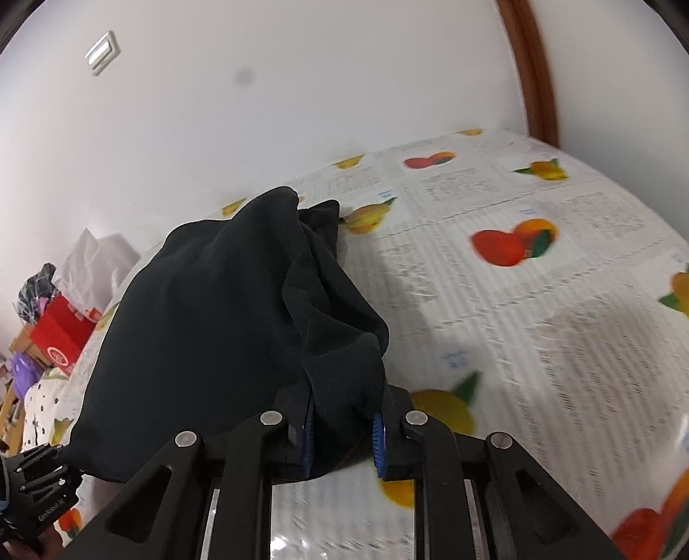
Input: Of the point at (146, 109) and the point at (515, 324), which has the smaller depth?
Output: The point at (515, 324).
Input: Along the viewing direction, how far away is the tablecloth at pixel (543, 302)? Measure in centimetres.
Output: 15.0 centimetres.
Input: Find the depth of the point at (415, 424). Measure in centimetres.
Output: 7.3 centimetres.
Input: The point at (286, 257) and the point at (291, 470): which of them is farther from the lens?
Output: The point at (286, 257).
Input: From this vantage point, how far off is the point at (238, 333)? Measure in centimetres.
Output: 15.4 centimetres.
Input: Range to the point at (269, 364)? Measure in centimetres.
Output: 14.3 centimetres.
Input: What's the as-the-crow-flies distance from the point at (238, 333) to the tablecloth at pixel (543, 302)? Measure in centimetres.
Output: 19.2 centimetres.
